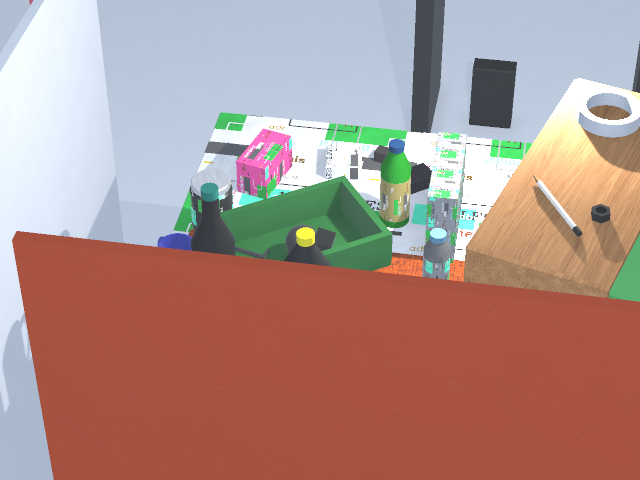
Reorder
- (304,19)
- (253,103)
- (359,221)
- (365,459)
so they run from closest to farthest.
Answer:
(365,459)
(359,221)
(253,103)
(304,19)

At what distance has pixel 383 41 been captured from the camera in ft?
15.88

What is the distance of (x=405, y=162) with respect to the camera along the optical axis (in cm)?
286.5

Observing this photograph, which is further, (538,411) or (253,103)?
(253,103)

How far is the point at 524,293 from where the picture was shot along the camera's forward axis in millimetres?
1981

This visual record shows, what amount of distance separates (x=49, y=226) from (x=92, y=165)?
28.0 cm

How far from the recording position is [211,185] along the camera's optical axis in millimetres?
2556

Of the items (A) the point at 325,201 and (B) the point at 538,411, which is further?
(A) the point at 325,201

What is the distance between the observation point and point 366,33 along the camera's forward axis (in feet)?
16.00

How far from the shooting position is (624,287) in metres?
2.24

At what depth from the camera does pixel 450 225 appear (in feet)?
9.19

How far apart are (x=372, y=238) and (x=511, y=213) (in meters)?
0.60

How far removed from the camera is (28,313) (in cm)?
215.5

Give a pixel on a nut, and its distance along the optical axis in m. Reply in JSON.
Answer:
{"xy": [600, 213], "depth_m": 2.209}

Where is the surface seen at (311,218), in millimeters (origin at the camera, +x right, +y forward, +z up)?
(-17, 2958, 42)

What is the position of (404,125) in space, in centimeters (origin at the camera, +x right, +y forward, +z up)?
(25.0, 448.5, 33.9)

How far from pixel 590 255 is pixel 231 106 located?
2.53 metres

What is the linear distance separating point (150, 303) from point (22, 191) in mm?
805
